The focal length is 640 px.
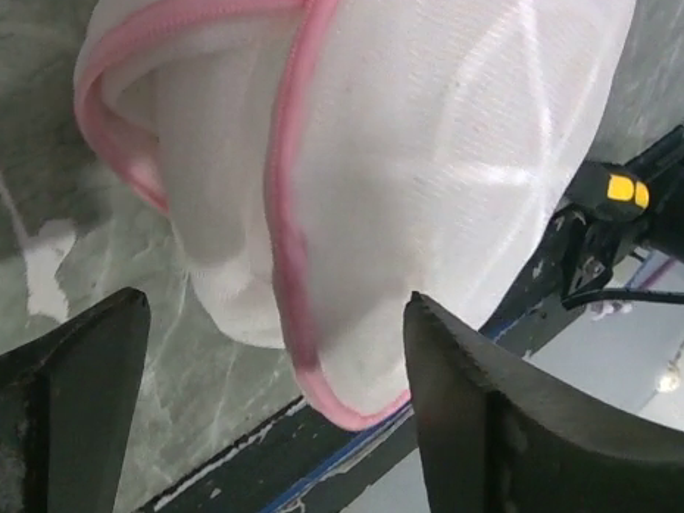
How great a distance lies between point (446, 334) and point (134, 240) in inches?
3.79

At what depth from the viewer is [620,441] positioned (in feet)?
0.221

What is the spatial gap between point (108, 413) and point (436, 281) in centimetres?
7.8

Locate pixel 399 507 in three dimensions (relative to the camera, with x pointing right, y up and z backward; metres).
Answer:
(0.036, -0.161, -0.418)

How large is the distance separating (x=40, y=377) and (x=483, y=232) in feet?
0.345

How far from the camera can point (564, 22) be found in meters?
0.152

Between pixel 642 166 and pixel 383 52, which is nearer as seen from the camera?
pixel 383 52

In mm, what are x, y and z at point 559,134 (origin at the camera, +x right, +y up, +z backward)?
(55, 31, -163)

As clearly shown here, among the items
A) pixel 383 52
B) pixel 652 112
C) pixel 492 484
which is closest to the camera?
pixel 492 484

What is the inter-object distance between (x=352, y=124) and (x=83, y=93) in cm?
5.2

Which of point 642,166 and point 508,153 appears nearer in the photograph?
point 508,153

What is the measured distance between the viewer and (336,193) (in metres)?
0.126

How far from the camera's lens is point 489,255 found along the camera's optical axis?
16.2cm

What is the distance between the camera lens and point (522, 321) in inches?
15.58

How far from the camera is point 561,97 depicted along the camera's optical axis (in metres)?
0.159

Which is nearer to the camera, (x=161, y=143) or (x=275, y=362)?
(x=161, y=143)

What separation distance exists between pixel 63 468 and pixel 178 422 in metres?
0.137

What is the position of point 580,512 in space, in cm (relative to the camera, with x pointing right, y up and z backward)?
(2.1, -2.3, -5.9)

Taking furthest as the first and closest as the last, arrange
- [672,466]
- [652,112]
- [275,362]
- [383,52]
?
[652,112] > [275,362] > [383,52] > [672,466]

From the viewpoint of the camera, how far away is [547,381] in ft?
0.314

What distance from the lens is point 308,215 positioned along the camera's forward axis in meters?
0.124

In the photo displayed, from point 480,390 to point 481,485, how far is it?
13 millimetres

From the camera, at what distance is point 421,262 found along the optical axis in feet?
0.480
